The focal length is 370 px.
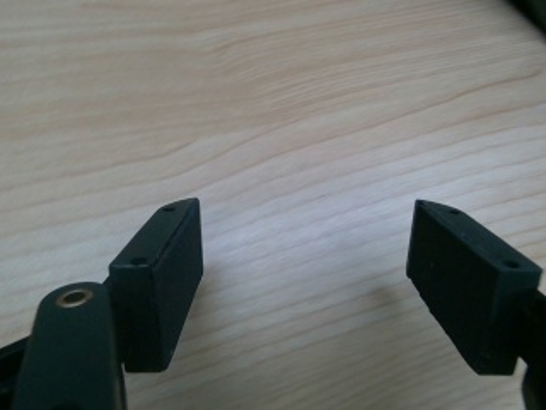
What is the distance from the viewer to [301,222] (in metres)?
0.126

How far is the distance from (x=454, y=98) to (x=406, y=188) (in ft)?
0.176

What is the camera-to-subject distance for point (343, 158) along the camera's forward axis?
0.140 metres

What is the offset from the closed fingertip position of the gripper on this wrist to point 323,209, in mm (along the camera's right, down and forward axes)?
(8, -6, 16)

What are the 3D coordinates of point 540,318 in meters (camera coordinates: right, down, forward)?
(0.047, 0.020, 0.064)

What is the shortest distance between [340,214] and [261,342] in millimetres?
50

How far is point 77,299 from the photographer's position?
0.066 meters

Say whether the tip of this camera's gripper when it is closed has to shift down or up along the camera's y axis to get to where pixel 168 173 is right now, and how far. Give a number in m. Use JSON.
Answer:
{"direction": "up", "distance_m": 0.019}

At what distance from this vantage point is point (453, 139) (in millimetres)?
147

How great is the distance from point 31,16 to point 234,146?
0.120m

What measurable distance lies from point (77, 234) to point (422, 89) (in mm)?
146

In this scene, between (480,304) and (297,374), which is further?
(297,374)

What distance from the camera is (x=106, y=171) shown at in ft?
0.433

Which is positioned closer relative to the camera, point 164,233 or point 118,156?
point 164,233

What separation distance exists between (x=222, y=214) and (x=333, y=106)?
0.214ft

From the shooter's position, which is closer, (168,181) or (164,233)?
(164,233)

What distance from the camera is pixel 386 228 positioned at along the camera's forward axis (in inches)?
5.00

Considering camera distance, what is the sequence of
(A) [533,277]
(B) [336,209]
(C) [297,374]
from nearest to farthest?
(A) [533,277], (C) [297,374], (B) [336,209]

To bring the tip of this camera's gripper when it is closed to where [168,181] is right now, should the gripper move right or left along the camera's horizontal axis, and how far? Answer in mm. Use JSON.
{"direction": "left", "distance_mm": 46}

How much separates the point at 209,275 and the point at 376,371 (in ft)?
0.186

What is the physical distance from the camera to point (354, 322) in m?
0.112

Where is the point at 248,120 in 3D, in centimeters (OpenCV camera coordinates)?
(-1.0, -3.3, 14.6)

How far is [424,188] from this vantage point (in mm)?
135

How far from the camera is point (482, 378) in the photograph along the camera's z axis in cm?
10.6

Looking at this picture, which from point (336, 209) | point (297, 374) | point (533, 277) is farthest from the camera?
point (336, 209)

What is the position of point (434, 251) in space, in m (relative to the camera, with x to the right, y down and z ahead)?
(0.038, 0.011, 0.086)

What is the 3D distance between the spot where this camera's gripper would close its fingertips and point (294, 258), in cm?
1.2
